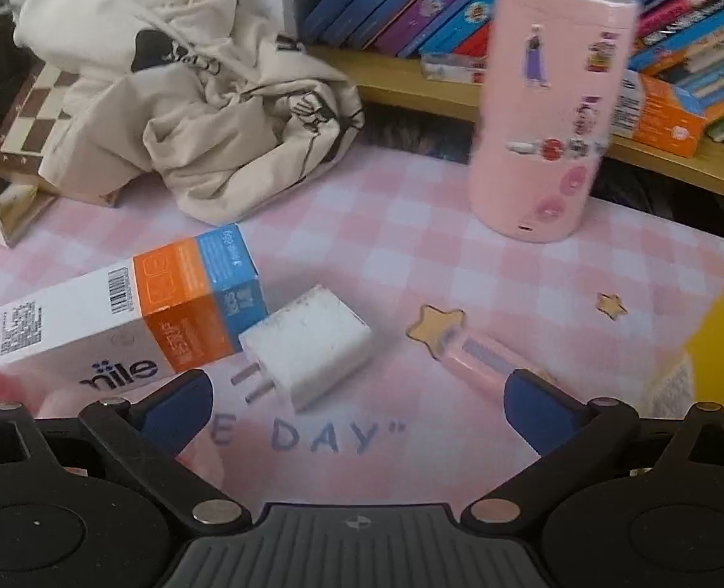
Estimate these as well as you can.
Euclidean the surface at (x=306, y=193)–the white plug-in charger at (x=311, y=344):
0.15 m
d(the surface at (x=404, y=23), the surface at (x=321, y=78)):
0.12 m
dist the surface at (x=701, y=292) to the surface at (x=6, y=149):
0.55 m
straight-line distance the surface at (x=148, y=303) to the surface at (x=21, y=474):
0.15 m
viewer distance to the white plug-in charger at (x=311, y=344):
0.22 m
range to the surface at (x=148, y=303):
0.20 m
